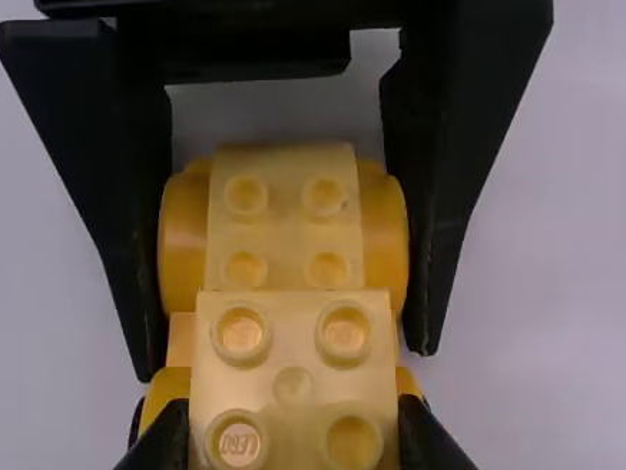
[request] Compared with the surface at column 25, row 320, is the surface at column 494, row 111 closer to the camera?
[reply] Yes.
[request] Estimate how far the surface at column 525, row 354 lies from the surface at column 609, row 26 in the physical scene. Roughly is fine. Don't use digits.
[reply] Five inches.
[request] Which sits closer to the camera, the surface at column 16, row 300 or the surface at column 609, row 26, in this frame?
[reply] The surface at column 16, row 300.
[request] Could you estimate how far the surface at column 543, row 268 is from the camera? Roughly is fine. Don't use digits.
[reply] Six inches.
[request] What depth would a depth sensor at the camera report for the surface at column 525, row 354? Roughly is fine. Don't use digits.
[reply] Six inches.
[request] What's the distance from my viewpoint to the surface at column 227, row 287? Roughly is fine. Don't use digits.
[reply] Four inches.
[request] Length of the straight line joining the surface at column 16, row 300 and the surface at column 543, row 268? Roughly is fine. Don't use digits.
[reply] Six inches.
